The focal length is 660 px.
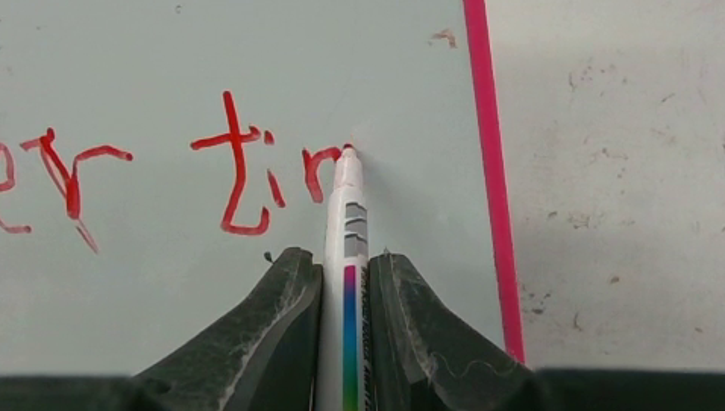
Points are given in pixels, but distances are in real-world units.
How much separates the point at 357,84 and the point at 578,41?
9.73 inches

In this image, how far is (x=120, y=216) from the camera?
21.7 centimetres

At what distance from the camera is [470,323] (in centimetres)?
21.4

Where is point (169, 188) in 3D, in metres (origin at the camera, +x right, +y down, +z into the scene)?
(-0.062, -0.005, 0.211)

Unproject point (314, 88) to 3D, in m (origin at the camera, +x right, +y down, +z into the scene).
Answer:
(-0.014, -0.034, 0.191)

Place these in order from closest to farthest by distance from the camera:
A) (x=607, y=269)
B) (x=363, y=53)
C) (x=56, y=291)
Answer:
1. (x=363, y=53)
2. (x=56, y=291)
3. (x=607, y=269)

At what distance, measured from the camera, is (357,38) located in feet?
0.60

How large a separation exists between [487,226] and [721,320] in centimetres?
17.2

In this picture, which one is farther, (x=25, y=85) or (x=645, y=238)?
(x=645, y=238)

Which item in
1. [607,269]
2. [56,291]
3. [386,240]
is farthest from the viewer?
[607,269]

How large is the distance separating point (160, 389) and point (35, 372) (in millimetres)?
210

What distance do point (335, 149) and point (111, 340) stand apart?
0.370 feet

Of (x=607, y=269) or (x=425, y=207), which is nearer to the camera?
(x=425, y=207)

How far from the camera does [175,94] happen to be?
0.20 m

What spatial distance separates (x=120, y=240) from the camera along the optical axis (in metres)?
0.22

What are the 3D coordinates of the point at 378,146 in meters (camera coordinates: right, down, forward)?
(0.005, -0.018, 0.195)

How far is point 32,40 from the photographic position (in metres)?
0.20

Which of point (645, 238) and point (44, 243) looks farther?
point (645, 238)

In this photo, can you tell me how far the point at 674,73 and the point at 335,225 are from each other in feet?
0.96

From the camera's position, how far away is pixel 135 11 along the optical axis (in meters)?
0.19

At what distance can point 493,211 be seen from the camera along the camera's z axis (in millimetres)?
197

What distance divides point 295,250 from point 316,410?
42 mm

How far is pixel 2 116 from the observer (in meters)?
0.21
